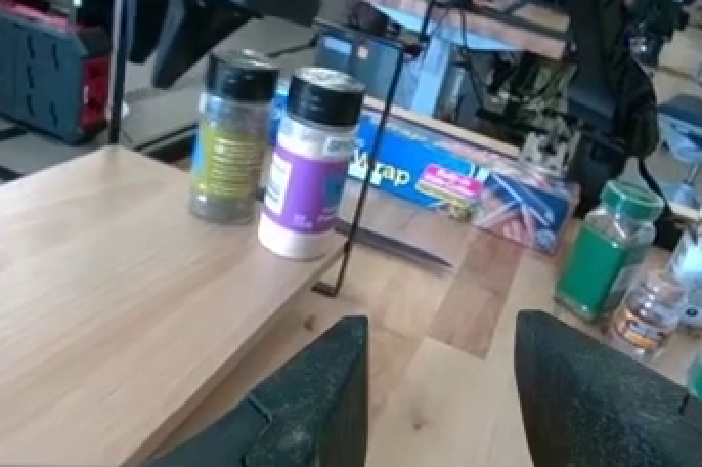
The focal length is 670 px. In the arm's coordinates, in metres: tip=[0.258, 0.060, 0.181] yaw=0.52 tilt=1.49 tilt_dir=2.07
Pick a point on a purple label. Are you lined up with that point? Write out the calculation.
Purple label: pixel (308, 168)
Going straight down, the gripper lands: below the picture
Error right in the picture ≈ -0.031 m
Error up in the picture ≈ 0.274 m
Picture right, in the arm's axes = (cos(yaw), sin(yaw)) = (cos(0.52), sin(0.52)) = (0.868, 0.497)
Picture up, in the arm's axes = (-sin(yaw), cos(yaw)) = (-0.497, 0.868)
Move = error right × picture right + error up × picture up = -0.031 × (0.868, 0.497) + 0.274 × (-0.497, 0.868) = (-0.163, 0.222) m
Target = tip + move = (0.258, 0.060) + (-0.163, 0.222) = (0.095, 0.282) m
Length of the move = √((-0.163)² + 0.222²) = 0.275 m
Lined up (within 0.02 m)? 0.275 ≥ 0.02, so no
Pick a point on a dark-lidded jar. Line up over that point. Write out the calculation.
Dark-lidded jar: pixel (230, 138)
Going straight down, the gripper lands: below the picture
Error right in the picture ≈ -0.083 m
Error up in the picture ≈ 0.312 m
Picture right, in the arm's axes = (cos(yaw), sin(yaw)) = (cos(0.52), sin(0.52)) = (0.868, 0.497)
Picture up, in the arm's axes = (-sin(yaw), cos(yaw)) = (-0.497, 0.868)
Move = error right × picture right + error up × picture up = -0.083 × (0.868, 0.497) + 0.312 × (-0.497, 0.868) = (-0.227, 0.230) m
Target = tip + move = (0.258, 0.060) + (-0.227, 0.230) = (0.031, 0.290) m
Length of the move = √((-0.227)² + 0.230²) = 0.323 m
Lined up before moving (within 0.02 m)? 0.323 ≥ 0.02, so no
